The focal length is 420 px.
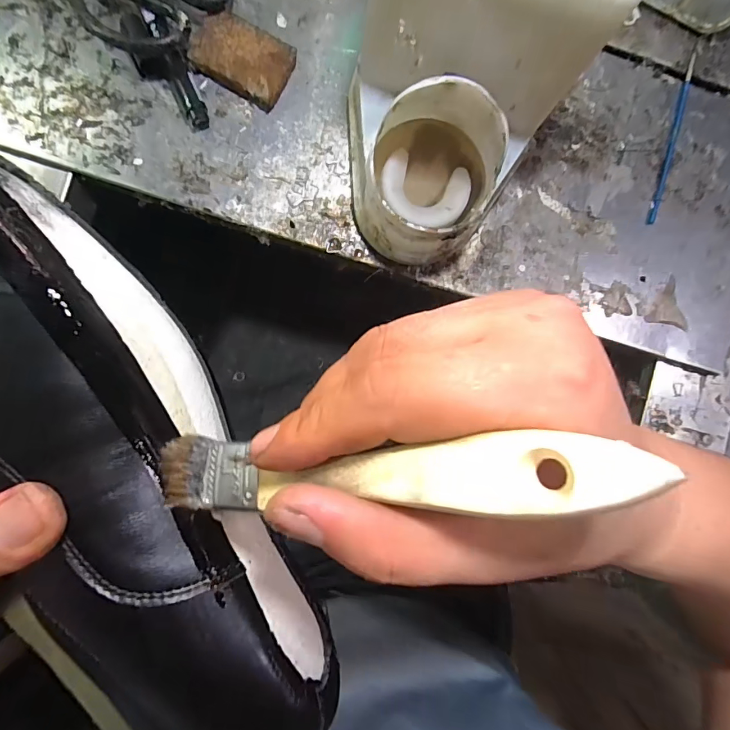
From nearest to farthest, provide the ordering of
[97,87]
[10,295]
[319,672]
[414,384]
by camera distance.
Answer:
[414,384] → [10,295] → [319,672] → [97,87]

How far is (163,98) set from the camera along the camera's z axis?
12.79 inches

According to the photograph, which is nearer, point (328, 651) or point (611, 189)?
point (328, 651)

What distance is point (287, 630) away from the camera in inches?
6.67

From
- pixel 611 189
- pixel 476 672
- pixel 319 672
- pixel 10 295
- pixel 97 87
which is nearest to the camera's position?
pixel 10 295

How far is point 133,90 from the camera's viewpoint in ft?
1.06

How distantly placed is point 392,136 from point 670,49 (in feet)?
0.90

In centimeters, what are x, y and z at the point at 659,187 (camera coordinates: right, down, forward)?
(25.3, -15.2, 36.3)

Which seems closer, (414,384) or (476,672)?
(414,384)

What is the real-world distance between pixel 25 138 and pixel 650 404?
1.797 feet

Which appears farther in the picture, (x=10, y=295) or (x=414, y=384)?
(x=10, y=295)

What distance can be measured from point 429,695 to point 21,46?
54.2cm

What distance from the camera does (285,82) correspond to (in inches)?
12.99

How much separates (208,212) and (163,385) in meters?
0.21

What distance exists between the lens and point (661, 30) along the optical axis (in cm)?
37.2

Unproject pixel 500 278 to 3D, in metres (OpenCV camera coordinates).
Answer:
(0.113, -0.072, 0.352)

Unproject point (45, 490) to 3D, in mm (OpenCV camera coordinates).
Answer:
(-98, 39, 130)

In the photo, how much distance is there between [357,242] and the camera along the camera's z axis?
0.34 meters

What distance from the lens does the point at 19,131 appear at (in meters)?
0.32

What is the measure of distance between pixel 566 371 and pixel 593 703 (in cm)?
83.3

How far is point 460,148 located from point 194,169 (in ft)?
0.67

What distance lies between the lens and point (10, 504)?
0.13 meters

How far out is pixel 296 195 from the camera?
1.099ft
